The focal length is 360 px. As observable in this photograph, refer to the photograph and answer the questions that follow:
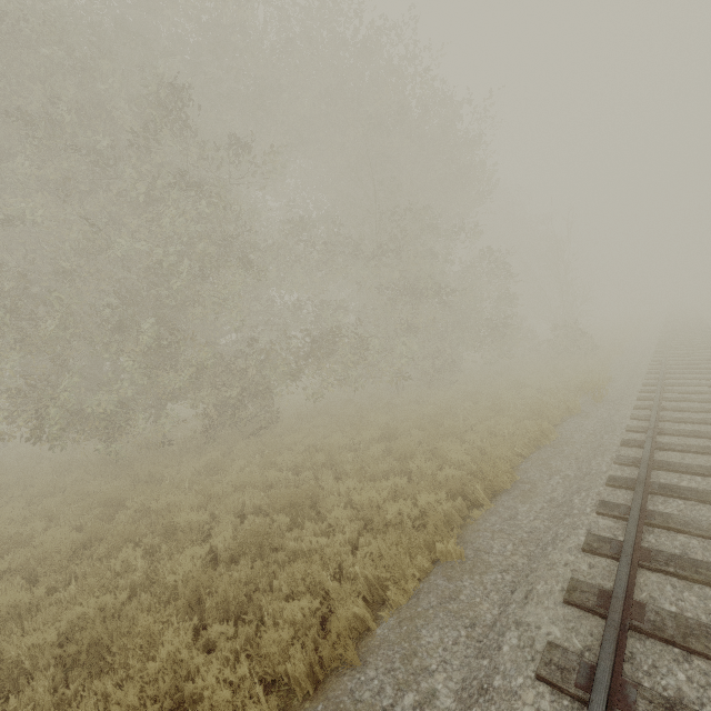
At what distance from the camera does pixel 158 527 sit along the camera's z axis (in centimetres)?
678

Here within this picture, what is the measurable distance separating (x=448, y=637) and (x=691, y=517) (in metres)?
3.92

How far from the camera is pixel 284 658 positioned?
4.12m

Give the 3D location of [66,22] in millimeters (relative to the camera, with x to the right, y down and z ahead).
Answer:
(-7288, -8380, 8953)

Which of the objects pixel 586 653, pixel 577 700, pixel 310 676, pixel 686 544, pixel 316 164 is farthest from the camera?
pixel 316 164

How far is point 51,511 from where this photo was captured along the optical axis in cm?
833

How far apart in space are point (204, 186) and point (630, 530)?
11697mm

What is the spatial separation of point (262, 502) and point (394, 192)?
1198 cm

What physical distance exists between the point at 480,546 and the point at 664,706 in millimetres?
2487

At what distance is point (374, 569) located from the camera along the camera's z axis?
5.43m

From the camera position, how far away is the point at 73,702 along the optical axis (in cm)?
375

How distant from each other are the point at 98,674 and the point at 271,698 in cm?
238

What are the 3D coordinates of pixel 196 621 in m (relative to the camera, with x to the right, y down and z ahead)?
(-2.08, 3.47, 4.64)

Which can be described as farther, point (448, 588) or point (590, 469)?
point (590, 469)

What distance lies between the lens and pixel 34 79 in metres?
9.70

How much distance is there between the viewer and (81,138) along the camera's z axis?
8875mm

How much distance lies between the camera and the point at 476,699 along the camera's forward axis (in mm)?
3016

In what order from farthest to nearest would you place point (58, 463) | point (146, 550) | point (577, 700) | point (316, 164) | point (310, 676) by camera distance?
point (316, 164), point (58, 463), point (146, 550), point (310, 676), point (577, 700)

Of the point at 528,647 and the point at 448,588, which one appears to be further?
the point at 448,588

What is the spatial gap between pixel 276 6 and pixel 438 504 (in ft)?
57.3

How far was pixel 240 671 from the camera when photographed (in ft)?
12.5

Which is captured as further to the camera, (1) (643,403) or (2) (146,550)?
(1) (643,403)

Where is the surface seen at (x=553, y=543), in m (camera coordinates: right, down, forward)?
(2.68, 2.54, 4.80)
